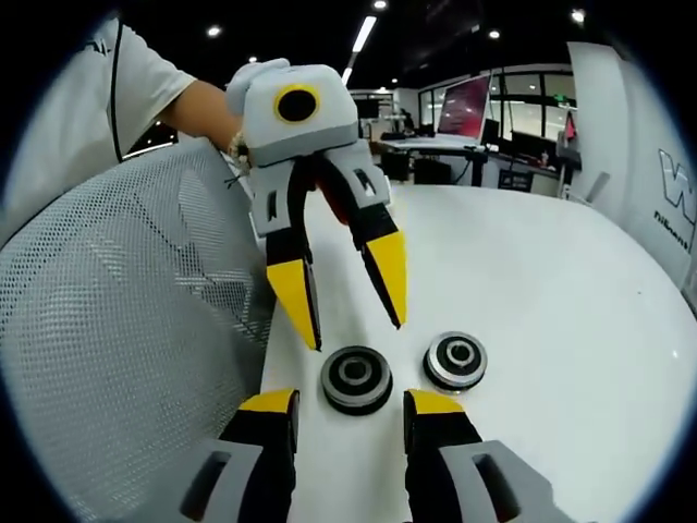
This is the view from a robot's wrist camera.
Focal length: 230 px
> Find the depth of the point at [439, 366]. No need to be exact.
0.13 m
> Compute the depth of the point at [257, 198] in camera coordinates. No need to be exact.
0.13 m
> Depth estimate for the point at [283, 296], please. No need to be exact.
0.11 m
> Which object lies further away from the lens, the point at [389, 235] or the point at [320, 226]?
the point at [320, 226]
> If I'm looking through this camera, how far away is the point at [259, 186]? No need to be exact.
0.13 m
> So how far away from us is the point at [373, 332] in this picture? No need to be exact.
0.17 m
